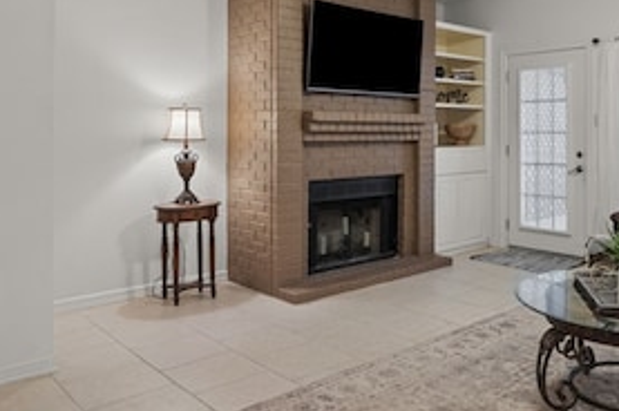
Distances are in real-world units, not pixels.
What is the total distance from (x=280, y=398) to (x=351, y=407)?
0.36m

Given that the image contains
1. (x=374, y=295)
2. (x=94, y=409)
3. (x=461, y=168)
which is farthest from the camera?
(x=461, y=168)

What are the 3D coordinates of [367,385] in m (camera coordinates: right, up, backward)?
(0.31, -0.85, -2.96)

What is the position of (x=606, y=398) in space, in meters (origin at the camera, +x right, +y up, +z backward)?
(1.35, -0.88, -2.55)

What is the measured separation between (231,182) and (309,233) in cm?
76

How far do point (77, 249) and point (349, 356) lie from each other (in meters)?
2.25

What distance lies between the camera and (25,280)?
3.43 metres

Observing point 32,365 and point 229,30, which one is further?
point 229,30

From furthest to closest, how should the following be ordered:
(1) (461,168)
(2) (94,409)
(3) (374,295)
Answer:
(1) (461,168) → (3) (374,295) → (2) (94,409)

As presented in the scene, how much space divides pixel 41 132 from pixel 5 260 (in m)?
0.64

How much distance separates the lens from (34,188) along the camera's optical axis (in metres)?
3.40

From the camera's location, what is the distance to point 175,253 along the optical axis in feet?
15.0

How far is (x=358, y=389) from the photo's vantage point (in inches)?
115

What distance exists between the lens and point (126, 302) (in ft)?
15.7

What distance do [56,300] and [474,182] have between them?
3779mm

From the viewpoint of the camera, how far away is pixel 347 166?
5035mm

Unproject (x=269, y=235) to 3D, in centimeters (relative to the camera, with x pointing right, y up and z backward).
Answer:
(-25, -20, -468)

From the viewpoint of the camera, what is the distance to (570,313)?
2.40 meters

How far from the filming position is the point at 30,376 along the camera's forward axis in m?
3.45

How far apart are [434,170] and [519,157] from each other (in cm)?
106

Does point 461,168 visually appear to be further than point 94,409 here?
Yes

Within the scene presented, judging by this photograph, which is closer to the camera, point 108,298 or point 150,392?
point 150,392

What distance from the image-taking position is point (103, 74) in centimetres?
458
